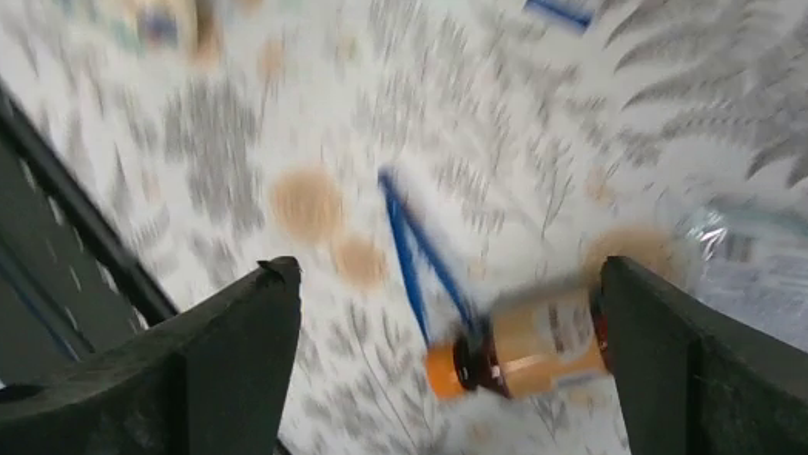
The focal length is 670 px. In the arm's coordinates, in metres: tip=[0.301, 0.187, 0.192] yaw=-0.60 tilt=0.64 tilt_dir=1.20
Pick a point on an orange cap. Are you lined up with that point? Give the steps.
Orange cap: pixel (447, 372)
Going straight down, the gripper lands at: (519, 130)
Offset right in the picture: about -0.030 m
Offset up in the picture: about -0.117 m
Picture right, in the arm's axes = (cos(yaw), sin(yaw)) = (cos(-0.60), sin(-0.60)) = (0.825, -0.565)
Picture up, in the arm's axes = (-sin(yaw), cos(yaw)) = (0.565, 0.825)
Move = offset right * picture right + offset up * picture up = -0.030 * (0.825, -0.565) + (-0.117) * (0.565, 0.825) = (-0.091, -0.080) m
New position = tip + move = (0.301, 0.187) + (-0.091, -0.080) = (0.210, 0.107) m
Length of the move = sqrt((-0.091)^2 + (-0.080)^2) = 0.121 m
Lined up (within 0.02 m)? 0.121 >= 0.02, so no
